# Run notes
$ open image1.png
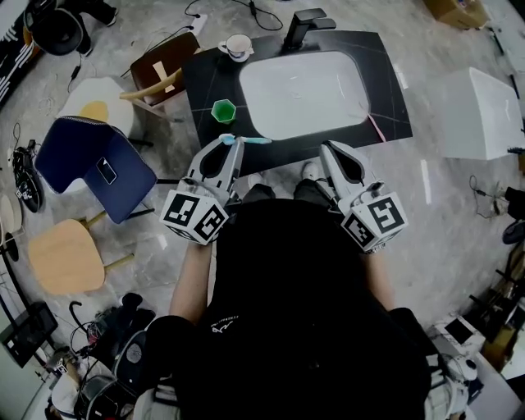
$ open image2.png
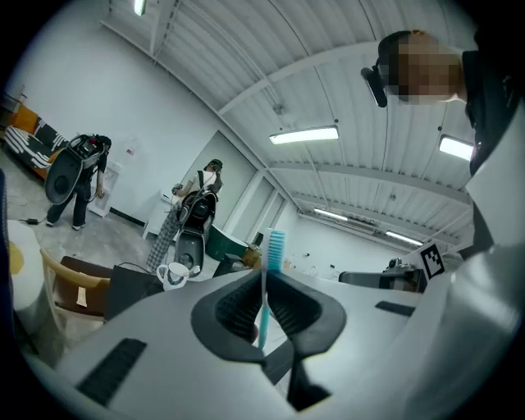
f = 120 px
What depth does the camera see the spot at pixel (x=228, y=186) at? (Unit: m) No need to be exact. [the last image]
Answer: It's 3.0 m away.
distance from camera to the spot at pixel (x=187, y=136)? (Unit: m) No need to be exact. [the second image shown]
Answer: It's roughly 2.0 m from the lens.
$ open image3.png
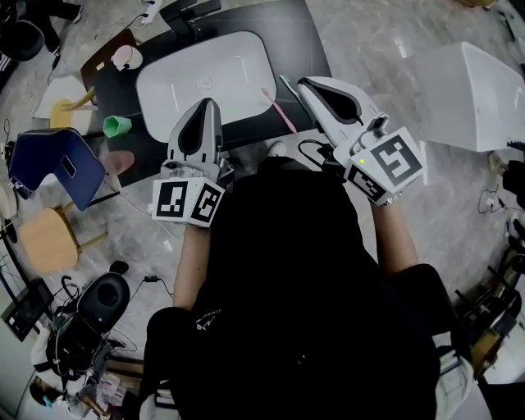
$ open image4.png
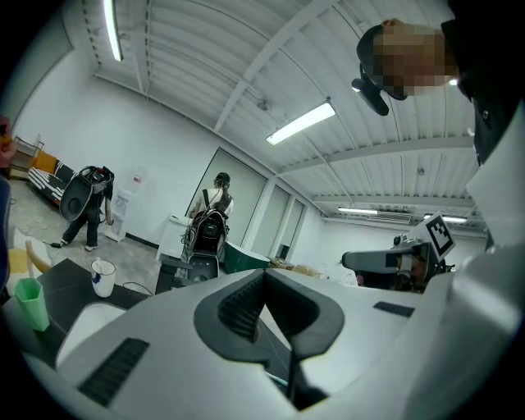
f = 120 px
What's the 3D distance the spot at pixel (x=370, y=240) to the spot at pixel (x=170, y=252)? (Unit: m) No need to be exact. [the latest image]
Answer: Just about 5.4 m.
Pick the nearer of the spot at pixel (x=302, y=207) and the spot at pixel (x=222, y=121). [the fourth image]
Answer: The spot at pixel (x=222, y=121), I think.
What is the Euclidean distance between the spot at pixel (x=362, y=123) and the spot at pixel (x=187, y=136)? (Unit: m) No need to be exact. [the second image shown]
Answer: approx 2.9 m
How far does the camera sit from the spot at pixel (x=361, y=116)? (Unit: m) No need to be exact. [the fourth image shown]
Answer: Maybe 1.1 m.
